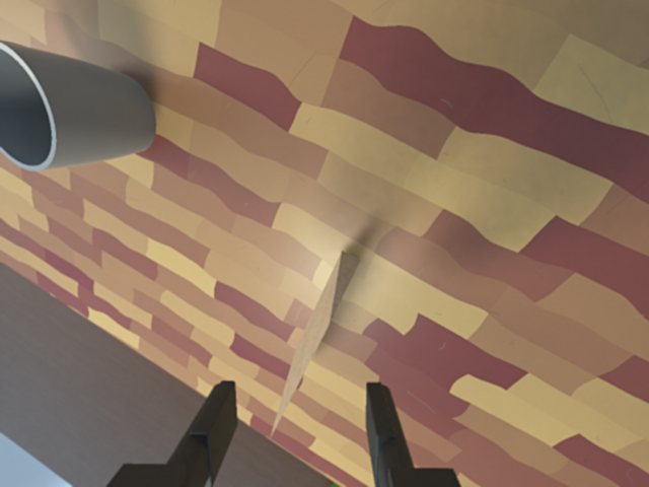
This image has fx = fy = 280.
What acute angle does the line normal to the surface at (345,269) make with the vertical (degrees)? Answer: 90°
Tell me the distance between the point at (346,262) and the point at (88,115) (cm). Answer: 20 centimeters
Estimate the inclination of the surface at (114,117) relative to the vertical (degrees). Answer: 4°
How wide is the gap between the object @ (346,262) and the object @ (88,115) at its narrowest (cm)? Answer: 18 centimeters
